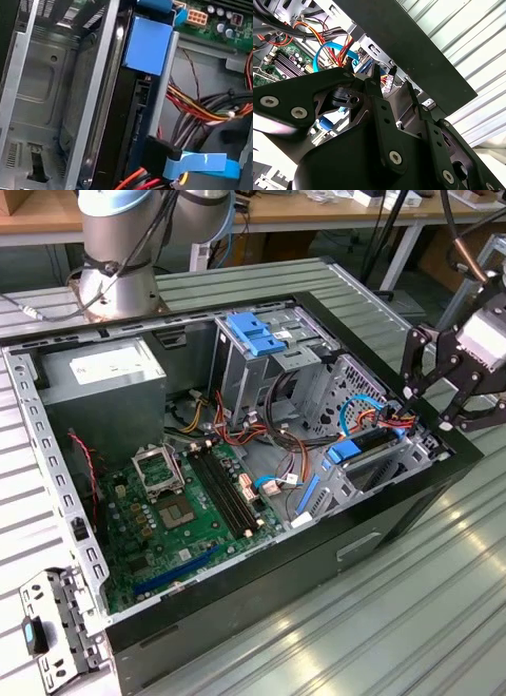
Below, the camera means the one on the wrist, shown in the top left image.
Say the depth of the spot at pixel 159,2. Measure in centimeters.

17.8 centimeters

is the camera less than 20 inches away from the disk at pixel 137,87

yep

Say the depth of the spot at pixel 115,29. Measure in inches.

7.3 inches

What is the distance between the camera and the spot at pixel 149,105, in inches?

7.5 inches

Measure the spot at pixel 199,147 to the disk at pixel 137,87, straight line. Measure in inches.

7.7 inches

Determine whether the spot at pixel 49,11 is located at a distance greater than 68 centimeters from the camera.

nope

